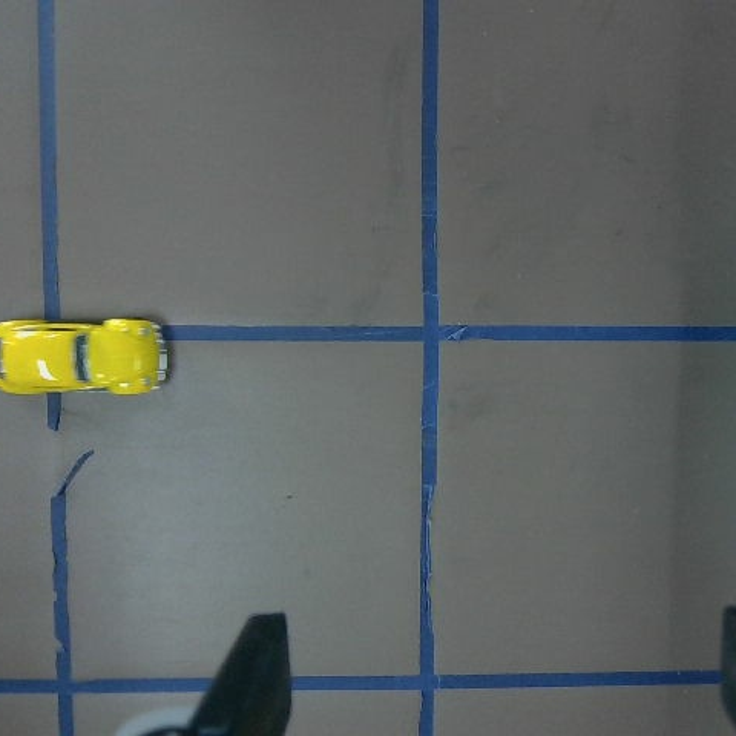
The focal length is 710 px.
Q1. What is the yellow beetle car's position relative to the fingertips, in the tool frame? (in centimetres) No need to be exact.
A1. Travel 28 cm left, 4 cm up and 29 cm forward.

